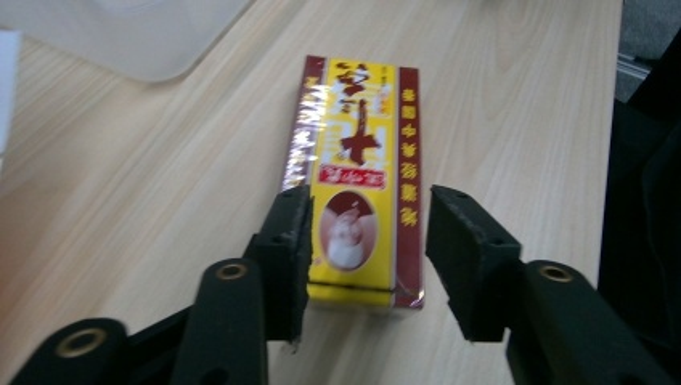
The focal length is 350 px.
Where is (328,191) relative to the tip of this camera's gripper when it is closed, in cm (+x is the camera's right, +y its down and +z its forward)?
(-1.5, -0.8, 2.9)

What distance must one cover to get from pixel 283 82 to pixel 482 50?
5.13 inches

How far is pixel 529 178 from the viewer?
0.600 ft

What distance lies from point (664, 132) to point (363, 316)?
33.4 cm

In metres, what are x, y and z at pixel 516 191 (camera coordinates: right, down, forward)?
(0.090, -0.001, 0.179)

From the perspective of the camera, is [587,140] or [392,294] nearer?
[392,294]

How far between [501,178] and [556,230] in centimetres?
3.6

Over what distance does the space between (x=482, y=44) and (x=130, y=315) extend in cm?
24.6

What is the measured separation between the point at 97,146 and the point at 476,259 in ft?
0.600

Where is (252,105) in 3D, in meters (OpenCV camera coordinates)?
(-0.048, -0.048, 0.191)

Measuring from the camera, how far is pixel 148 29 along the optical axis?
210 mm

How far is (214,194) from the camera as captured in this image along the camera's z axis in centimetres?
16.6

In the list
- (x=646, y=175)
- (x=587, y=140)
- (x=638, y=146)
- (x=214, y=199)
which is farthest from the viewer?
(x=638, y=146)

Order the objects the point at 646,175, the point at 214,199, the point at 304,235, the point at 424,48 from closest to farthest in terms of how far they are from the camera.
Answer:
the point at 304,235
the point at 214,199
the point at 424,48
the point at 646,175

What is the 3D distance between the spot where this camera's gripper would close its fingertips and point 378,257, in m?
0.027

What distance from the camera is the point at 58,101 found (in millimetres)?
182

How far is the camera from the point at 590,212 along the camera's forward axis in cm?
17.6

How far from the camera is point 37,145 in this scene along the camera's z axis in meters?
0.170

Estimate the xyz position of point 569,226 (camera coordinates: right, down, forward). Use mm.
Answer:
(113, 17, 172)

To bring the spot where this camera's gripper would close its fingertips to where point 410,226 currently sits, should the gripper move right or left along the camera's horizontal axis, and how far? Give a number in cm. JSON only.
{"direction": "right", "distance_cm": 1.8}

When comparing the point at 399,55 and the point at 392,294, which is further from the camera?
the point at 399,55

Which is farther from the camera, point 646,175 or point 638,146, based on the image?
point 638,146

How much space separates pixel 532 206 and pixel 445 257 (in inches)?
4.36

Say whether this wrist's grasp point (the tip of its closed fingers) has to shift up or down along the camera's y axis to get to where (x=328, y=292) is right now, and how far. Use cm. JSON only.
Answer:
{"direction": "down", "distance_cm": 2.9}

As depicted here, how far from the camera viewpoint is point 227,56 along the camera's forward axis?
8.06 inches

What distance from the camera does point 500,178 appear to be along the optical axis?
182mm

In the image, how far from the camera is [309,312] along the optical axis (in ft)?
0.477
